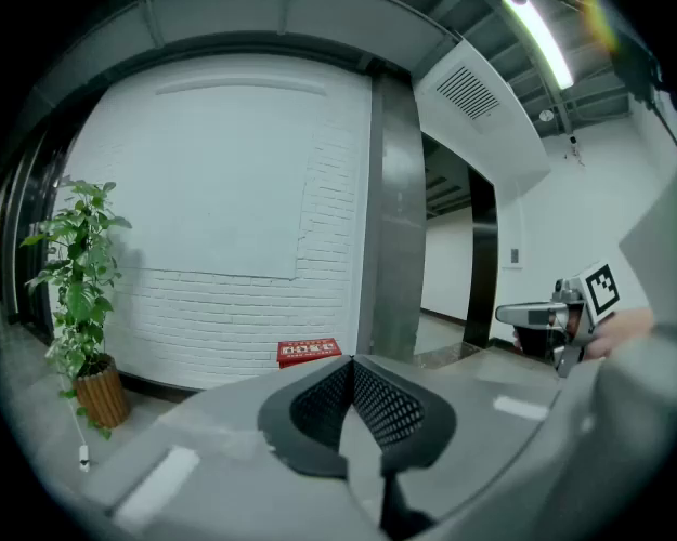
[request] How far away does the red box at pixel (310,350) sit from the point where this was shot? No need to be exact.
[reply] 35 inches
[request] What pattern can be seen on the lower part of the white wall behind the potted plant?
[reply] Brick pattern
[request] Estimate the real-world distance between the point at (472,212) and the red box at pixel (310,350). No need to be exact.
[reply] 114 inches
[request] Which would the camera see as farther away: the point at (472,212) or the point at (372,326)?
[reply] The point at (472,212)
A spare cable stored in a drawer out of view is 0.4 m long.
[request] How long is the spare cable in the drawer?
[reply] The spare cable is 0.4 m long.
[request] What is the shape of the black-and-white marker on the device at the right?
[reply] Square
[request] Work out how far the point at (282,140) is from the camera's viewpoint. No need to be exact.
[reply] 37 inches
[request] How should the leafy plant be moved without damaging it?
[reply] Lift it by its pot
